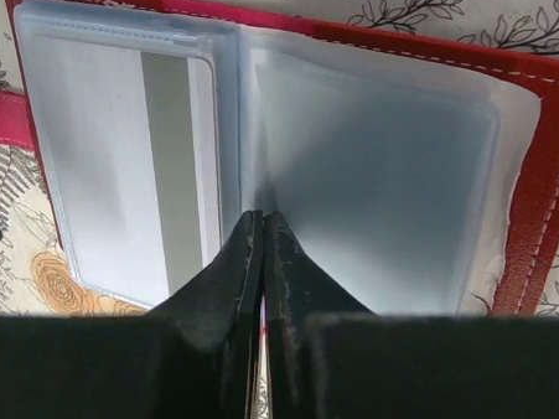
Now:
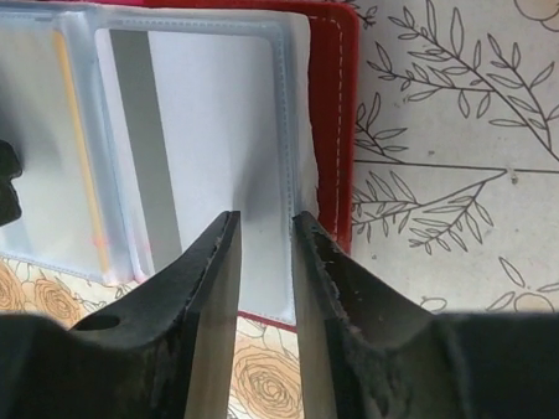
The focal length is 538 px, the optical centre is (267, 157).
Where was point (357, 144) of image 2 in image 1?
out of view
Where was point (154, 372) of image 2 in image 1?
on the gripper
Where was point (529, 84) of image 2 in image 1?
out of view
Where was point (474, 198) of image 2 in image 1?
out of view
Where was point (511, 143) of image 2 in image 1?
out of view
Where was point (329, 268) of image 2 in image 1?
on the gripper
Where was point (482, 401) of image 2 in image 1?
on the gripper
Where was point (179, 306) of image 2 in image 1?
on the gripper
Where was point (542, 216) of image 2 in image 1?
out of view
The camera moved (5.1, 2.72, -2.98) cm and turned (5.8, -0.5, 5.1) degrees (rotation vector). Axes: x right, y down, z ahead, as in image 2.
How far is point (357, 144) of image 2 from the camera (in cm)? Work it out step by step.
In image 1: out of view, so can't triangulate
Estimated depth ≈ 14.0 cm
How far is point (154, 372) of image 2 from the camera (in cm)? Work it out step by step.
In image 1: it moves with the camera, so can't triangulate
Estimated depth ≈ 4.9 cm
